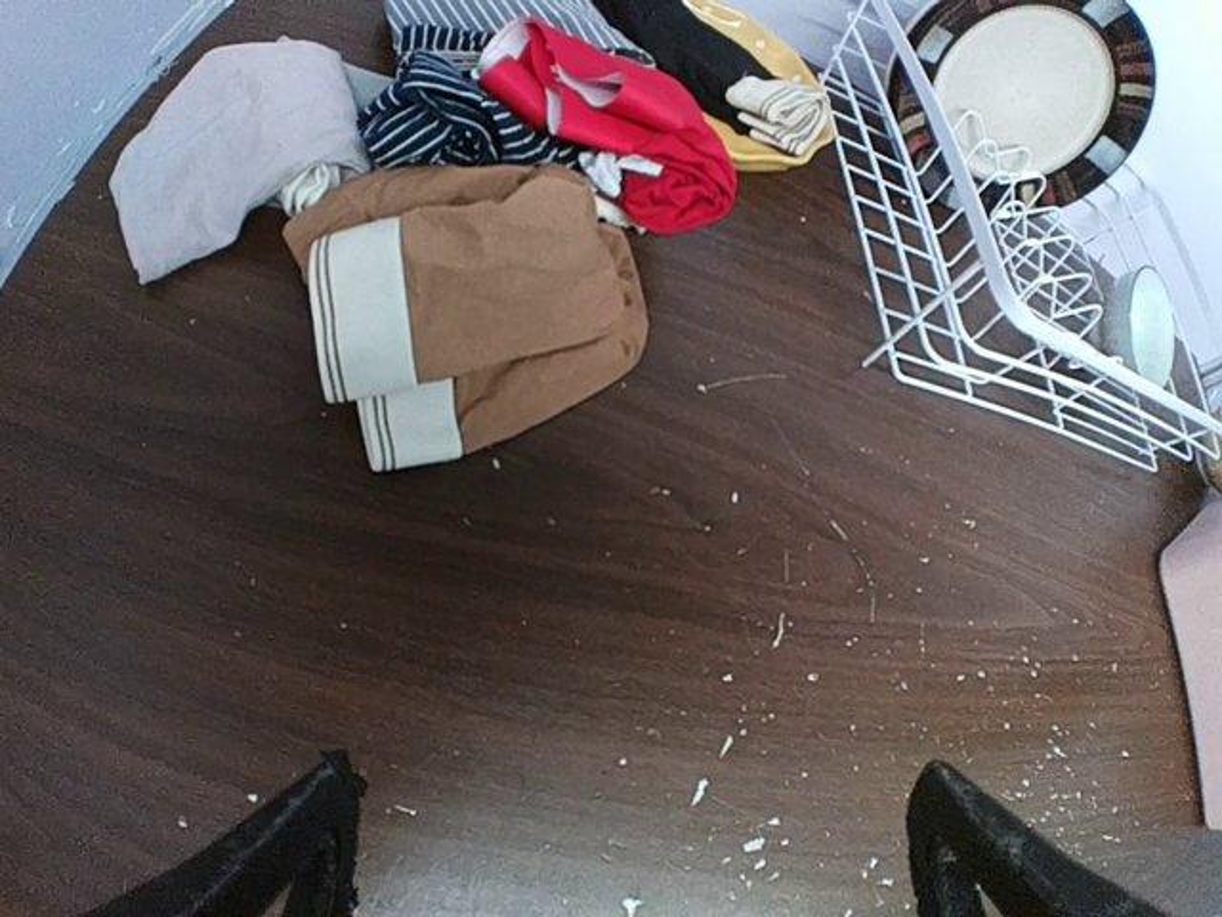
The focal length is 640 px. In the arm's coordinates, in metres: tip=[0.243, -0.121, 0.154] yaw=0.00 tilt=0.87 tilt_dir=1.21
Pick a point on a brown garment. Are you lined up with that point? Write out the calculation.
Brown garment: pixel (524, 291)
Going straight down, the gripper lands at: (489, 748)
Error right in the picture ≈ -0.005 m, ignoring height (the point only appears right of the landing spot because of the viewpoint)
Error up in the picture ≈ 0.166 m
Picture right, in the arm's axes = (cos(yaw), sin(yaw)) = (cos(0.00), sin(0.00)) = (1.000, 0.000)
Picture up, in the arm's axes = (-sin(yaw), cos(yaw)) = (0.000, 1.000)
Move = error right × picture right + error up × picture up = -0.005 × (1.000, 0.000) + 0.166 × (0.000, 1.000) = (-0.005, 0.166) m
Goal = tip + move = (0.243, -0.121) + (-0.005, 0.166) = (0.238, 0.045) m
Length of the move = √((-0.005)² + 0.166²) = 0.166 m
Lined up (within 0.02 m)? 0.166 ≥ 0.02, so no
